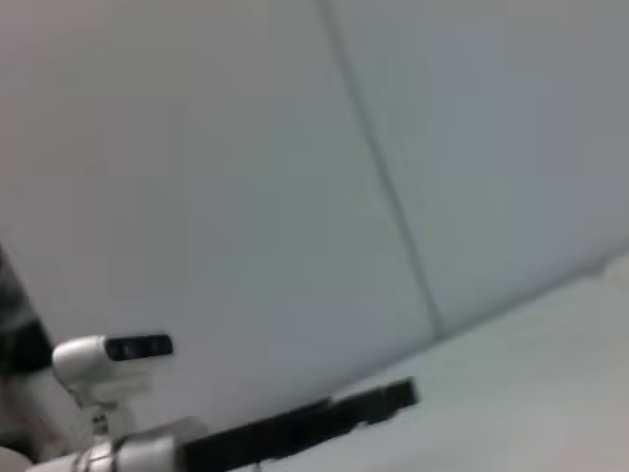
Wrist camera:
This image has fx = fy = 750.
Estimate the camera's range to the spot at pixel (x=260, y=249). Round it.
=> I'd say 0.82 metres.
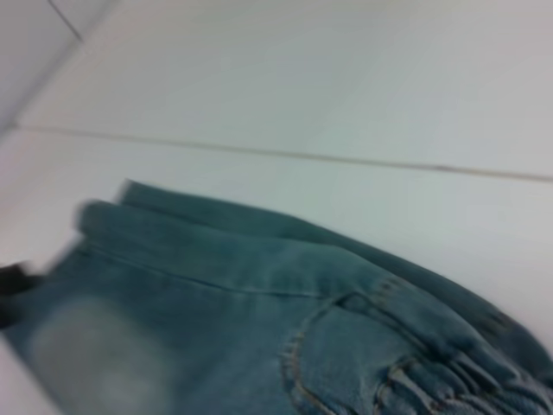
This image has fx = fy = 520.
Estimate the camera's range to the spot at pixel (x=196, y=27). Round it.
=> I'd say 0.74 metres.
